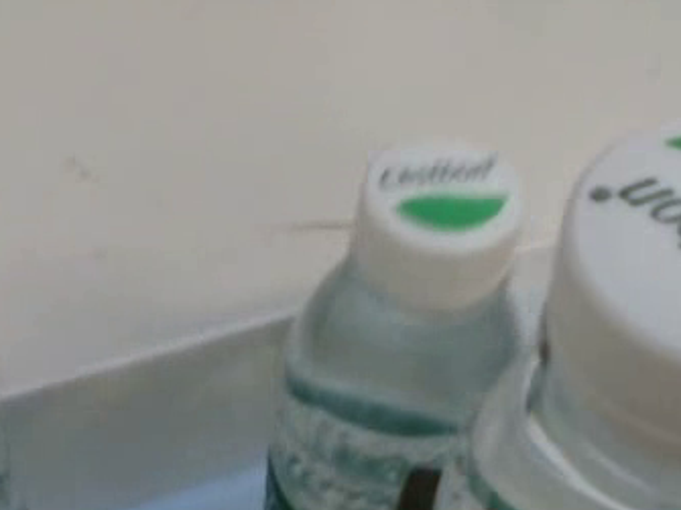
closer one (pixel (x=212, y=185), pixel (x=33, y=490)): pixel (x=33, y=490)
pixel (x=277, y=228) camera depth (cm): 49
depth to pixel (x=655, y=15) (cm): 60
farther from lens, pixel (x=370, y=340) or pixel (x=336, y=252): pixel (x=336, y=252)
